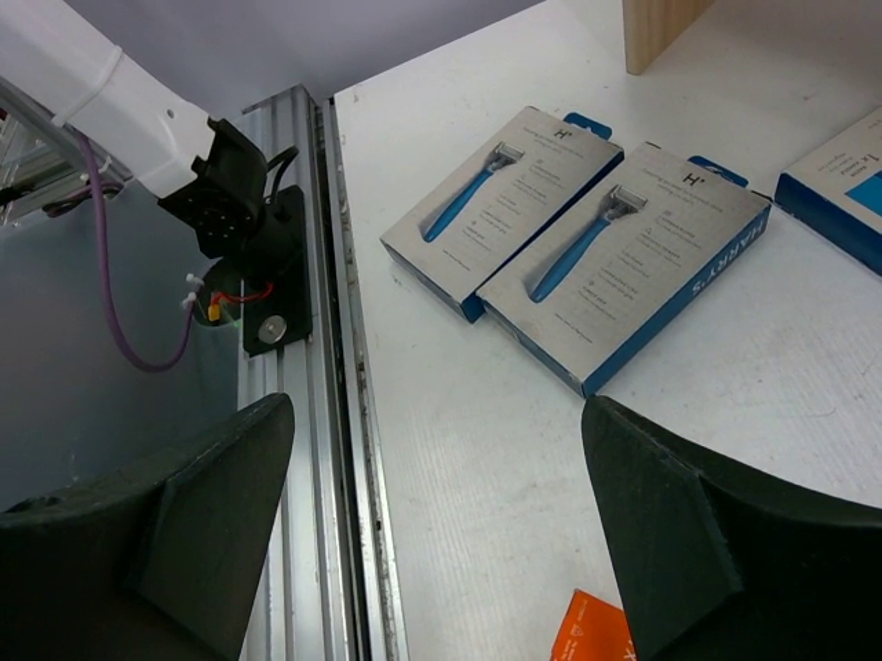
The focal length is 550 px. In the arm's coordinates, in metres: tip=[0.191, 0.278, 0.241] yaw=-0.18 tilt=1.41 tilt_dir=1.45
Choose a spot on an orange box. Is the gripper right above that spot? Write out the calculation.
Orange box: pixel (593, 634)
Spot straight below the gripper: (556, 540)
Error right in the picture ≈ 0.021 m
Error up in the picture ≈ -0.054 m
Picture right, in the arm's axes = (cos(yaw), sin(yaw)) = (cos(-0.18), sin(-0.18)) = (0.984, -0.179)
Picture up, in the arm's axes = (-sin(yaw), cos(yaw)) = (0.179, 0.984)
Move = error right · picture right + error up · picture up = 0.021 · (0.984, -0.179) + (-0.054) · (0.179, 0.984) = (0.011, -0.057) m
Target = tip + move = (0.191, 0.278) + (0.011, -0.057) = (0.202, 0.221) m
Distance to move = √(0.011² + (-0.057)²) = 0.058 m
Lined up (within 0.02 m)? 0.058 ≥ 0.02, so no
